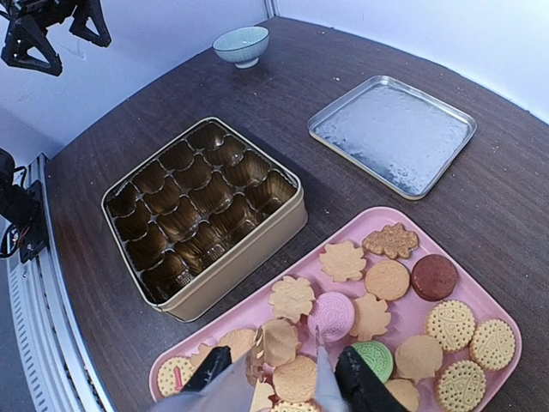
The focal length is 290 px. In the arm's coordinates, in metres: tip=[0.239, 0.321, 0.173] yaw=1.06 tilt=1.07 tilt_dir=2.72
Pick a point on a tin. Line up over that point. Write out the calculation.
Tin: at (248, 262)
Spot straight below the gripper: (312, 378)
Gap right in the picture: about -0.055 m
Gap up in the picture: about 0.108 m
Picture right, in the arm's axes = (cos(yaw), sin(yaw)) = (cos(1.06), sin(1.06)) = (0.489, 0.872)
Picture up, in the arm's axes = (-sin(yaw), cos(yaw)) = (-0.872, 0.489)
Move = gap right * picture right + gap up * picture up = -0.055 * (0.489, 0.872) + 0.108 * (-0.872, 0.489) = (-0.121, 0.005) m
Goal = tip + move = (0.239, 0.321) + (-0.121, 0.005) = (0.118, 0.326) m
Distance to move = sqrt((-0.121)^2 + 0.005^2) = 0.121 m
Already lined up (within 0.02 m)? 0.121 >= 0.02, so no
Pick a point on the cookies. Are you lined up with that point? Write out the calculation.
Cookies: at (385, 280)
Spot straight below the gripper: (312, 378)
Gap right in the picture: about 0.071 m
Gap up in the picture: about 0.082 m
Picture right, in the arm's axes = (cos(yaw), sin(yaw)) = (cos(1.06), sin(1.06)) = (0.489, 0.872)
Picture up, in the arm's axes = (-sin(yaw), cos(yaw)) = (-0.872, 0.489)
Move = gap right * picture right + gap up * picture up = 0.071 * (0.489, 0.872) + 0.082 * (-0.872, 0.489) = (-0.037, 0.102) m
Goal = tip + move = (0.239, 0.321) + (-0.037, 0.102) = (0.202, 0.423) m
Distance to move = sqrt((-0.037)^2 + 0.102^2) = 0.109 m
Lined up (within 0.02 m)? 0.109 >= 0.02, so no
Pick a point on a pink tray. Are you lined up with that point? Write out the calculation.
Pink tray: at (467, 291)
Spot straight below the gripper: (312, 378)
Gap right in the picture: about 0.152 m
Gap up in the picture: about 0.059 m
Picture right, in the arm's axes = (cos(yaw), sin(yaw)) = (cos(1.06), sin(1.06)) = (0.489, 0.872)
Picture up, in the arm's axes = (-sin(yaw), cos(yaw)) = (-0.872, 0.489)
Move = gap right * picture right + gap up * picture up = 0.152 * (0.489, 0.872) + 0.059 * (-0.872, 0.489) = (0.023, 0.161) m
Goal = tip + move = (0.239, 0.321) + (0.023, 0.161) = (0.262, 0.482) m
Distance to move = sqrt(0.023^2 + 0.161^2) = 0.163 m
Lined up (within 0.02 m)? 0.163 >= 0.02, so no
